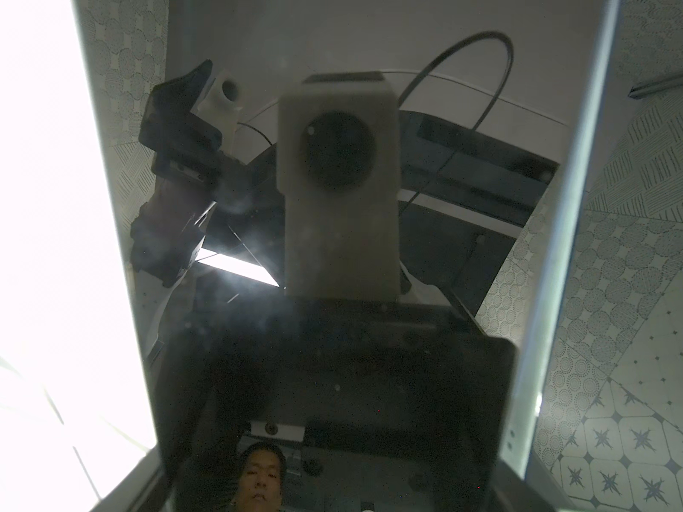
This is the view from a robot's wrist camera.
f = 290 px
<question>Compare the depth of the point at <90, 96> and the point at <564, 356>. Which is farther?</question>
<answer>the point at <564, 356></answer>
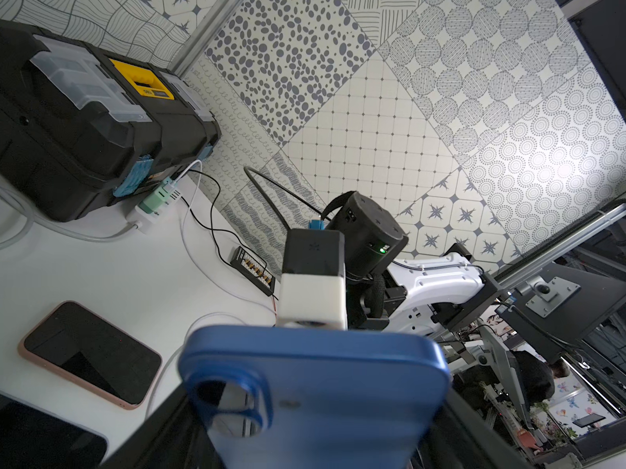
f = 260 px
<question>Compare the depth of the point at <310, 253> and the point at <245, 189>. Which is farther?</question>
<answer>the point at <245, 189></answer>
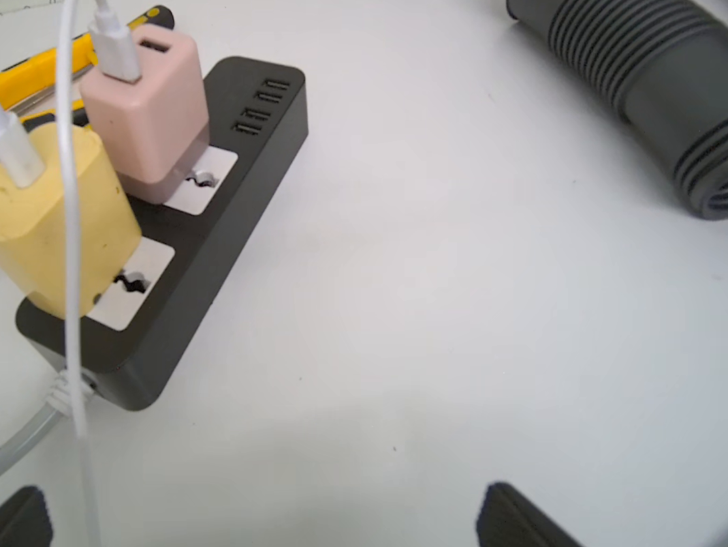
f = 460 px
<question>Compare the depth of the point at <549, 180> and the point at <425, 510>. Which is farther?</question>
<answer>the point at <549, 180></answer>
